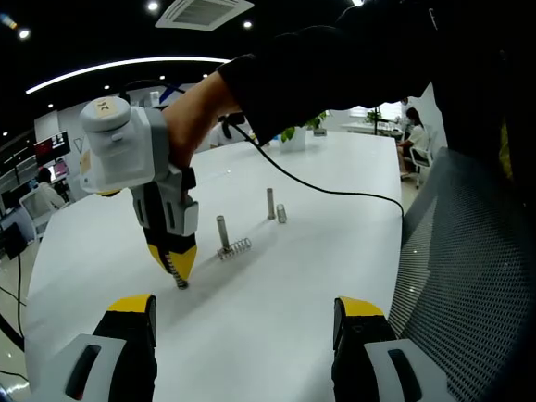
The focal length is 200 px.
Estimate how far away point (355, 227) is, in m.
0.305
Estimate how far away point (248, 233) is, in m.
0.334
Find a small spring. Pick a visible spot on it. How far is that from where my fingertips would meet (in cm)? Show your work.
Where the fingertips would meet: at (255, 300), depth ≈ 11.6 cm
Small spring: at (240, 246), depth ≈ 30.0 cm
Ahead = object depth − fingertip depth = 30.0 − 11.6 = 18.4 cm
Right of the fingertips ≈ -1.9 cm
Down from the fingertips ≈ 0.1 cm
Total distance = √(ahead² + right² + down²) = √(18.4² + (-1.9)² + 0.1²) = 18.5 cm
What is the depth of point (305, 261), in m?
0.254
